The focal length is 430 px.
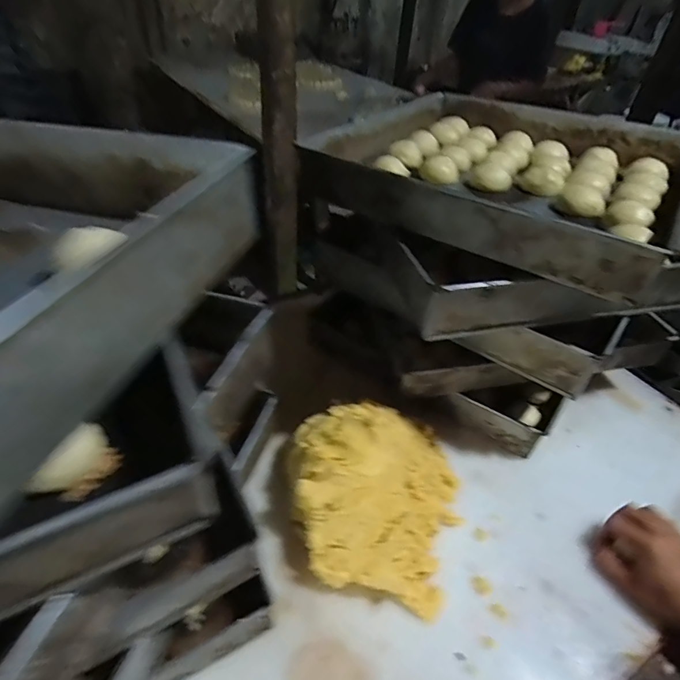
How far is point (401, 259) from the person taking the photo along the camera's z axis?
1.511ft

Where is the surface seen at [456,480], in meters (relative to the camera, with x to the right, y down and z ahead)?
(0.149, 0.181, 0.548)

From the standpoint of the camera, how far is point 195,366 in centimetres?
44.4

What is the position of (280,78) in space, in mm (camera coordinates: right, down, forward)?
(-160, -711, 1155)

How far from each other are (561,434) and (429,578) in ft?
0.958

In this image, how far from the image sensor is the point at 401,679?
15.56 inches

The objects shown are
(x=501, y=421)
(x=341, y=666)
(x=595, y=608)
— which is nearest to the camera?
(x=341, y=666)

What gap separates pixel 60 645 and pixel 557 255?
17.68 inches

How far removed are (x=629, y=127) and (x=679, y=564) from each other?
561 mm

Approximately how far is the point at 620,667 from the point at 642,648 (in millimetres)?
32

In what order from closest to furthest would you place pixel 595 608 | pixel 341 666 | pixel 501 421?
pixel 341 666
pixel 595 608
pixel 501 421

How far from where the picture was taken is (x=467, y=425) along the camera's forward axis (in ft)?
1.965

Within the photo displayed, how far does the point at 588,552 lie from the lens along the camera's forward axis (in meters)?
0.481

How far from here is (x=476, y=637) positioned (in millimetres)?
420

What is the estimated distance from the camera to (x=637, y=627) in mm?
430

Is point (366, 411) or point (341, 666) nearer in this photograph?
point (341, 666)

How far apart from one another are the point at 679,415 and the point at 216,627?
682 millimetres

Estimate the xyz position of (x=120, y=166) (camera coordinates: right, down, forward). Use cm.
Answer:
(-18.0, -14.2, 34.9)

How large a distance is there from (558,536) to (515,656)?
5.83 inches

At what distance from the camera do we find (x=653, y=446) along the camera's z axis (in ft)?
1.960

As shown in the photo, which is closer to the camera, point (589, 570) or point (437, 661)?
point (437, 661)

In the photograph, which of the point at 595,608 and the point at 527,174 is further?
the point at 527,174

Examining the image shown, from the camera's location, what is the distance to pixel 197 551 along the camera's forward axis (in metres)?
0.357
